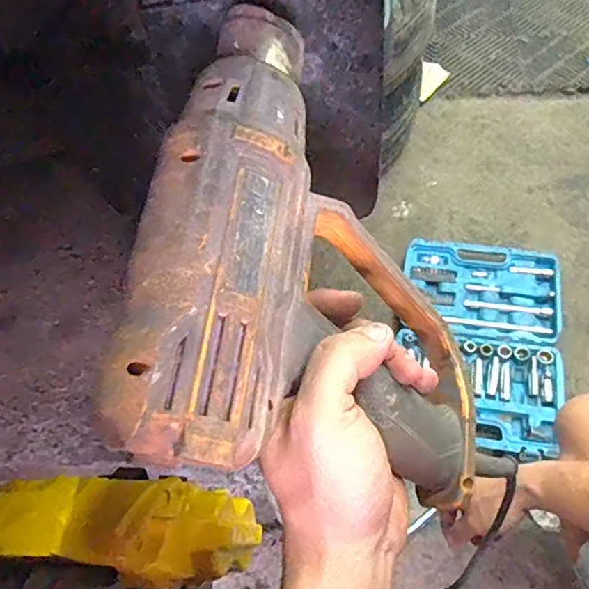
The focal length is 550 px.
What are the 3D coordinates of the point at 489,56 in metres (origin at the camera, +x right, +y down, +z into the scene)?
(0.470, -0.574, 1.333)

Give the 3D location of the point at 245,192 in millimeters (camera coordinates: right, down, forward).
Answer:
(-20, -42, 232)

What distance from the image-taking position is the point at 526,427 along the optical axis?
829mm

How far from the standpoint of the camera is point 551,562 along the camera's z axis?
0.739m

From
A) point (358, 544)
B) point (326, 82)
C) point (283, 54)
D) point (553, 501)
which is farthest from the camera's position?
point (553, 501)

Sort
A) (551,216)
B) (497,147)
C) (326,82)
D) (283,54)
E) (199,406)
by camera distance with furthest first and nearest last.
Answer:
(497,147), (551,216), (326,82), (283,54), (199,406)

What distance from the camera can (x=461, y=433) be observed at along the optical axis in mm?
280

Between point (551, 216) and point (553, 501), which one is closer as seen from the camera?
point (553, 501)

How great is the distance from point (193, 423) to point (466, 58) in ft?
4.475

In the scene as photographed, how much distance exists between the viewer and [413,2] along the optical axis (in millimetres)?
891

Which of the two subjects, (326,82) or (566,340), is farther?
(566,340)

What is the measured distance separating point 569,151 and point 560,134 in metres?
0.048

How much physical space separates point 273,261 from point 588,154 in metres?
1.151

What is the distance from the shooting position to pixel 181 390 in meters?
0.199

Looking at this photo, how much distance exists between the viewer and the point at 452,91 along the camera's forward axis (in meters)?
1.283

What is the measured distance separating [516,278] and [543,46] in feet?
2.307

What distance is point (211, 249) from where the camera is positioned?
0.718 ft

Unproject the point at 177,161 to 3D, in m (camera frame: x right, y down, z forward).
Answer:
(-0.050, -0.056, 0.241)

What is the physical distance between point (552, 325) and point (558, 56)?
2.459 feet

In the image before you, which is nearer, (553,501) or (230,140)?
(230,140)

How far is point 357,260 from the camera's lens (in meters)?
0.302

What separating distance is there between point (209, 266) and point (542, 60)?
136.3 centimetres

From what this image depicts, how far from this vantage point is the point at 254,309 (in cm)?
21.8
